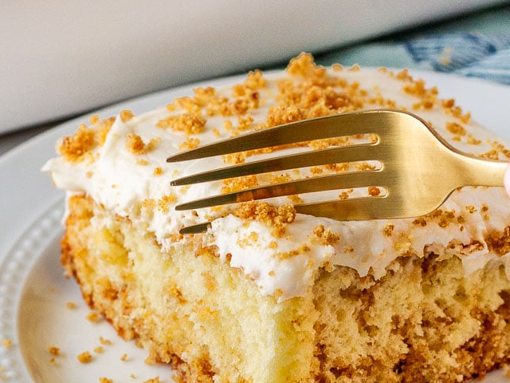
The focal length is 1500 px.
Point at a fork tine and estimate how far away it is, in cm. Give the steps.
Pixel: (292, 133)
Edge pixels: (167, 158), (390, 112)
Apparent size = sqrt((390 - 167)^2 + (158 - 112)^2) = 228 px
Actual size ≈ 5.3 cm
Depth = focal length * actual size / apparent size = 1500 * 5.3 / 228 = 34.9 cm
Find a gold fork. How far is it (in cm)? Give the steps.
Pixel: (388, 183)
Edge pixels: (170, 161), (503, 163)
Apparent size = sqrt((503 - 170)^2 + (163 - 161)^2) = 333 px
Actual size ≈ 7.5 cm
Depth = focal length * actual size / apparent size = 1500 * 7.5 / 333 = 33.8 cm
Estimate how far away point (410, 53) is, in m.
0.529
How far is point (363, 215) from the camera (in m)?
0.347
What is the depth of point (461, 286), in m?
0.374
